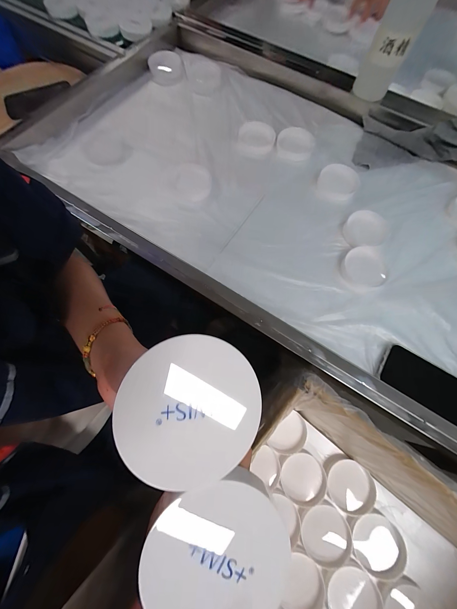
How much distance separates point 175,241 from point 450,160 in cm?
60.0

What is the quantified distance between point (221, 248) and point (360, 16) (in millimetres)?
834

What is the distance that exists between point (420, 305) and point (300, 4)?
90.5 cm

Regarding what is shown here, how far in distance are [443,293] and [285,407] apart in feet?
1.16

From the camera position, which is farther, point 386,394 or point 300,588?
point 300,588

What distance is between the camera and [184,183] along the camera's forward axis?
457 millimetres

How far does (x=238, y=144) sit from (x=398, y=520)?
2.496ft

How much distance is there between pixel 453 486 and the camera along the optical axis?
0.23m

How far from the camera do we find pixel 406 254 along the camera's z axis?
41.6 centimetres

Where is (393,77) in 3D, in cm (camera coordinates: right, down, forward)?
(34.9, -47.9, 49.2)

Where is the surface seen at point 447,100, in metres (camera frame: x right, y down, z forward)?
(0.513, -0.478, 0.547)

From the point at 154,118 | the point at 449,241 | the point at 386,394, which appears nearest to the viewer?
the point at 386,394

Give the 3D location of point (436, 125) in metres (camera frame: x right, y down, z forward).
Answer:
(0.422, -0.363, 0.474)

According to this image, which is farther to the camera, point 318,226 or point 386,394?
point 318,226

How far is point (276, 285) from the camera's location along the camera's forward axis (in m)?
0.39

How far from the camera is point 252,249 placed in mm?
413

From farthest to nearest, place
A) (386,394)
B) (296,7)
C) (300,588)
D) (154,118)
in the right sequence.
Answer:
(296,7) → (154,118) → (300,588) → (386,394)

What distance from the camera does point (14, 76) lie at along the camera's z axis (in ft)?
2.13

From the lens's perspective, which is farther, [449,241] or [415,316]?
[449,241]

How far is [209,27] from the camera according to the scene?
573mm

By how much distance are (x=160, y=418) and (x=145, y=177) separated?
1.579ft

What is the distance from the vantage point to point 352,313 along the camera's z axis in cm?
37.7

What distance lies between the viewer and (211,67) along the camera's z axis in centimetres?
57.4
